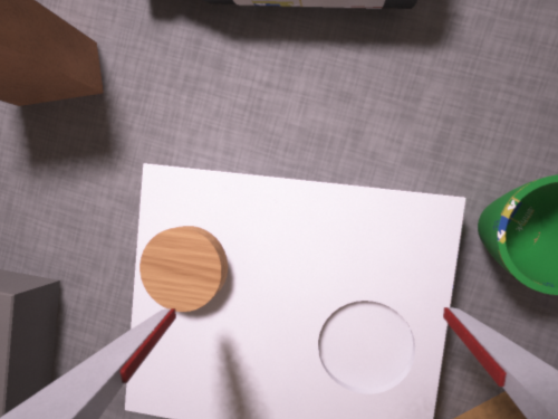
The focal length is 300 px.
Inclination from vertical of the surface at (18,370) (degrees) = 0 deg
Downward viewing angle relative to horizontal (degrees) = 81 deg
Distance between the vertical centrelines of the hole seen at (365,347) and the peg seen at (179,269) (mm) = 99 mm
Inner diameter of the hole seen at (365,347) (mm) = 48 mm
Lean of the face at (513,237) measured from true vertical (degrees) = 90 deg
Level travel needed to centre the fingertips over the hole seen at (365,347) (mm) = 40 mm
